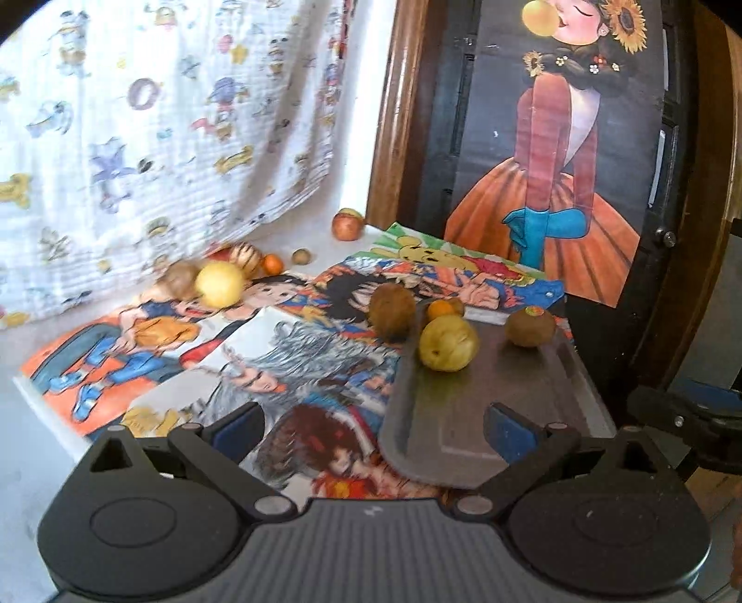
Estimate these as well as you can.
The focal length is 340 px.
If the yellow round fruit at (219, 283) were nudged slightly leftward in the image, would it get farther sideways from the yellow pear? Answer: yes
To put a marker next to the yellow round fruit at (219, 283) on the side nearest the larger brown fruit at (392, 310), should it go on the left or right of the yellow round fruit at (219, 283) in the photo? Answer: right
